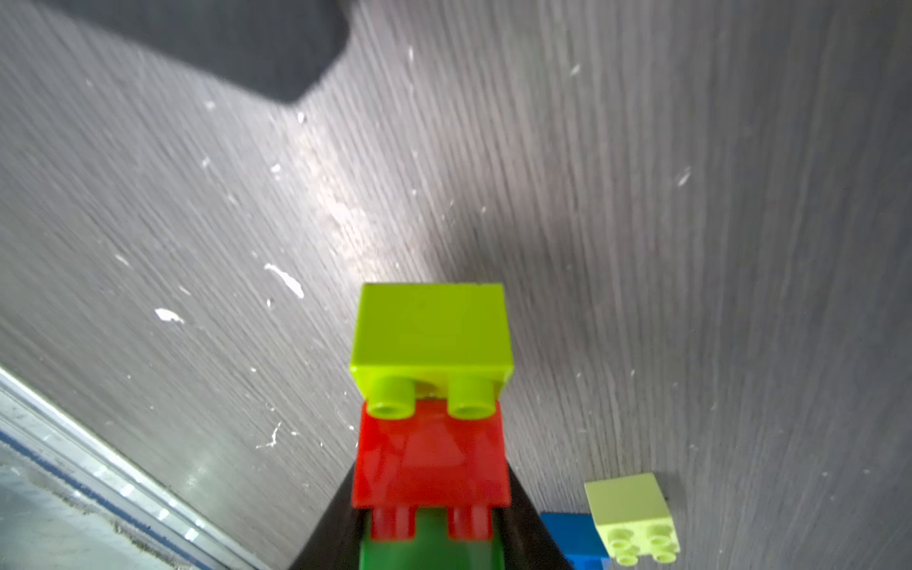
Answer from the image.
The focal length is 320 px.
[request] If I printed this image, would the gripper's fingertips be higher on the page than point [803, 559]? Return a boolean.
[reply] True
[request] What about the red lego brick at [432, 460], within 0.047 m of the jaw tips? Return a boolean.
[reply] True
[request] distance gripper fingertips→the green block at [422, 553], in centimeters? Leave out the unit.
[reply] 2.8
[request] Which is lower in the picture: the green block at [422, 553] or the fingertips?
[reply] The green block at [422, 553]
